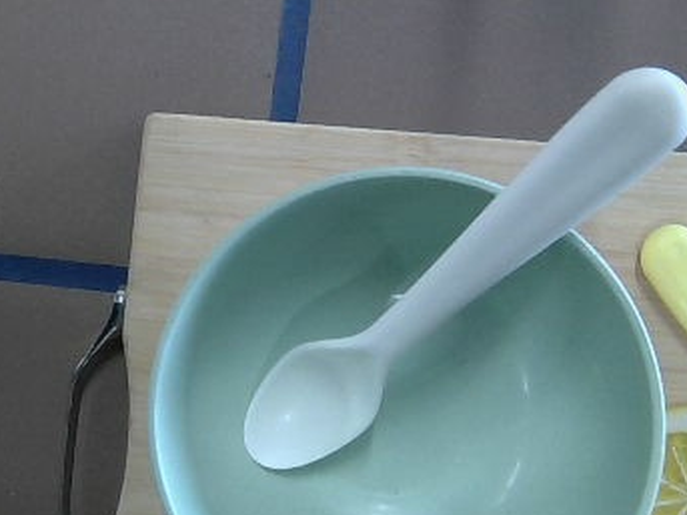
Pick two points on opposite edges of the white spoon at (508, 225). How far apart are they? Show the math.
True size ≈ 15.8 cm
Edge pixels: (255, 455), (673, 76)
Size in the image = sqrt((673 - 255)^2 + (455 - 76)^2) = 564 px
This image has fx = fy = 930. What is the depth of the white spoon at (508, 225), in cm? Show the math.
Depth = focal length * true size / size in the image = 930 * 15.8 / 564 = 26.1 cm
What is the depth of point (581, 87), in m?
0.328
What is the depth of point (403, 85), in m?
0.333
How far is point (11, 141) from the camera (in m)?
0.344
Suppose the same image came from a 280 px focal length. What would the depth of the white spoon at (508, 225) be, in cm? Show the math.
Depth = focal length * true size / size in the image = 280 * 15.8 / 564 = 7.8 cm
